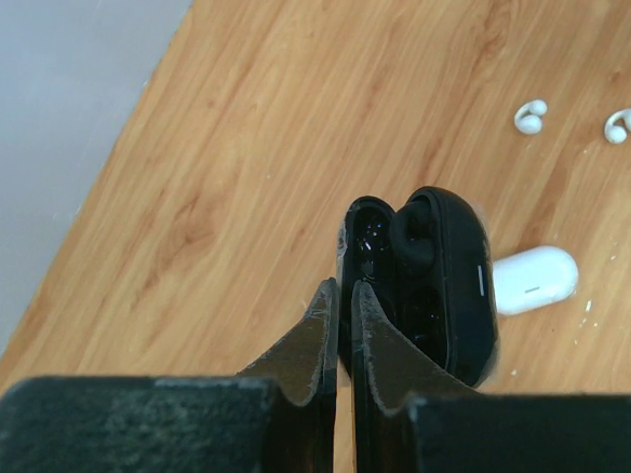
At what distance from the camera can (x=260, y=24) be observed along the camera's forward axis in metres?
0.491

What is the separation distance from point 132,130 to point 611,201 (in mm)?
473

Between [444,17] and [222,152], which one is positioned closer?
[444,17]

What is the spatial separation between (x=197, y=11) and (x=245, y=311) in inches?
13.56

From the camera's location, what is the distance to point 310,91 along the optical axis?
0.447 m

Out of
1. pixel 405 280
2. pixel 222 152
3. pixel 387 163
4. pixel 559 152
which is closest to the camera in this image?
pixel 405 280

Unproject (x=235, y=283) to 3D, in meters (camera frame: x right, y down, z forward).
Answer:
(-0.073, 0.043, 0.433)

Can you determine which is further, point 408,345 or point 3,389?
point 3,389

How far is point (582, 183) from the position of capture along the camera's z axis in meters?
0.333

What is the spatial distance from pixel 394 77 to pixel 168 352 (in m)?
0.328

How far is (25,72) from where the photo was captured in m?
0.437

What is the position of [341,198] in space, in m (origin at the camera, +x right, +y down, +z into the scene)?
(0.024, -0.034, 0.409)

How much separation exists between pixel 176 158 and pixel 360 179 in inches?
8.07

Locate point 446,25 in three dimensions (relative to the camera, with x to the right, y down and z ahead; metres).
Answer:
(0.117, -0.188, 0.406)

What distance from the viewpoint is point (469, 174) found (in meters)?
0.369

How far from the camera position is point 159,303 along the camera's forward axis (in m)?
0.462

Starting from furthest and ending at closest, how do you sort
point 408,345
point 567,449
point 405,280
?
point 405,280 → point 408,345 → point 567,449

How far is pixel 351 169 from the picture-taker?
412 mm

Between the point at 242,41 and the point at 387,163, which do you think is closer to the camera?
the point at 387,163

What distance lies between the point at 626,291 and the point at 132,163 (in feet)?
1.566

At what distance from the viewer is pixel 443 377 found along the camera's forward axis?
0.078m

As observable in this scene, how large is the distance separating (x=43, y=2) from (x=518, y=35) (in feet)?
1.352

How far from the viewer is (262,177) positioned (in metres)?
0.447
